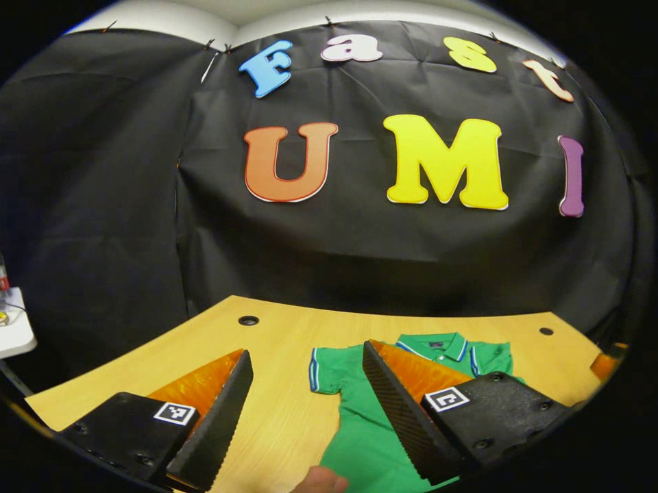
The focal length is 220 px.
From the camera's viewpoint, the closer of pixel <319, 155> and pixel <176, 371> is pixel <176, 371>.
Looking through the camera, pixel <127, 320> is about 0.433 m away.
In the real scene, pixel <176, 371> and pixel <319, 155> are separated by 0.688 m, point to point.
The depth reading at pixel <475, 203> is 0.510 m.
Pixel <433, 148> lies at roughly 0.513 m from the camera.
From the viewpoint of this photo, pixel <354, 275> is 0.625 m away.
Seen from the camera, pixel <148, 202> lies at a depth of 0.516 m.
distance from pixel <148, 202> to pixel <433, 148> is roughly 0.887 m
